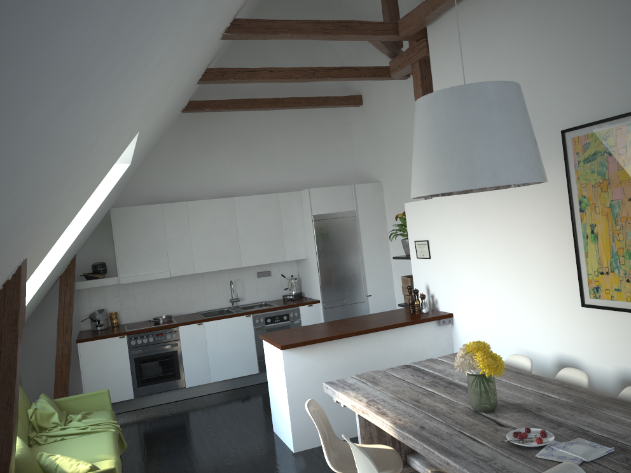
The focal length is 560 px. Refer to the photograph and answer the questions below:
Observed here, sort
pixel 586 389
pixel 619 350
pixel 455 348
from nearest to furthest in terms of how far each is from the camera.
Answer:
pixel 586 389
pixel 619 350
pixel 455 348

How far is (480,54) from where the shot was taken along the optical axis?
4.46 meters

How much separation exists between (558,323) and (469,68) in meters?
2.13

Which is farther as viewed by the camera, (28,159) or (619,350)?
(619,350)

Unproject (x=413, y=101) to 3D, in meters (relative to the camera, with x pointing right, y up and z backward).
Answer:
(1.16, 1.60, -6.65)

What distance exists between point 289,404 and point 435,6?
11.4 ft

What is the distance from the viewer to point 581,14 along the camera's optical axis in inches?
138

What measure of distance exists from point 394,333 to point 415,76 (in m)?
2.45

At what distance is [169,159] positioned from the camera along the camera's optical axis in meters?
7.40

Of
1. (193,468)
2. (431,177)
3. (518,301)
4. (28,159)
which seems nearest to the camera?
(28,159)

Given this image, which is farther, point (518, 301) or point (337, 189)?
point (337, 189)

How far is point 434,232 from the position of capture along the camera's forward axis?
5.39 meters

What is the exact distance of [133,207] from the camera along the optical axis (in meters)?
6.78

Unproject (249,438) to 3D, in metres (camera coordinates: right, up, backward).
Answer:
(-0.61, -1.86, -5.19)

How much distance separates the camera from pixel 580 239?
12.1ft

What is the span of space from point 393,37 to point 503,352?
292cm

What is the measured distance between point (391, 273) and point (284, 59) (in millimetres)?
3368

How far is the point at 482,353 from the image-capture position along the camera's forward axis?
9.73 ft

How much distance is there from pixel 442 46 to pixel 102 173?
3176mm

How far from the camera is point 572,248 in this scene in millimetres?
3812

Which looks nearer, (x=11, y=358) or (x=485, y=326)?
(x=11, y=358)

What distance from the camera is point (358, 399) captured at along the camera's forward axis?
3.45 meters

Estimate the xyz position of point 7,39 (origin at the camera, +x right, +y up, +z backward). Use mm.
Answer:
(-420, 268, -766)
